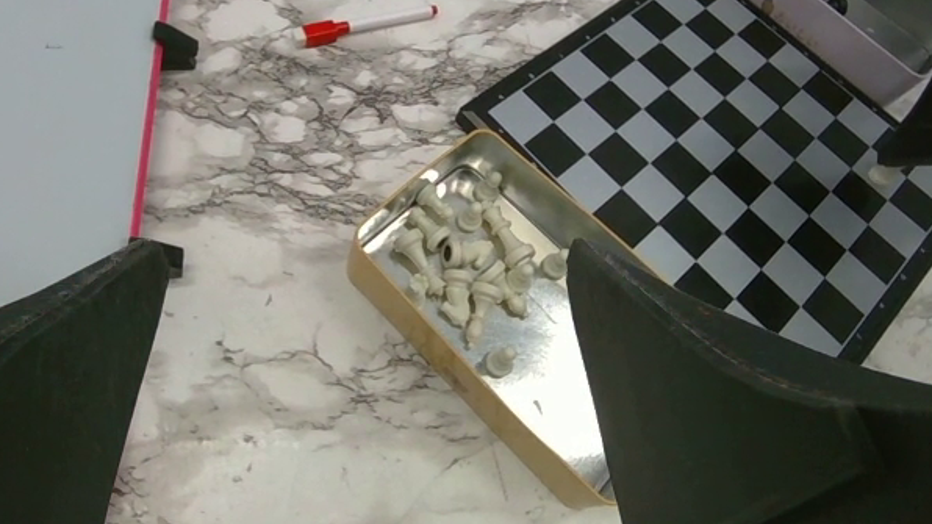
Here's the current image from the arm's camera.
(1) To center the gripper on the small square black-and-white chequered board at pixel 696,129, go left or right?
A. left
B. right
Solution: B.
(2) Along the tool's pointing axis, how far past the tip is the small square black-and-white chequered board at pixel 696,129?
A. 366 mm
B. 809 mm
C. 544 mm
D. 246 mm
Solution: D.
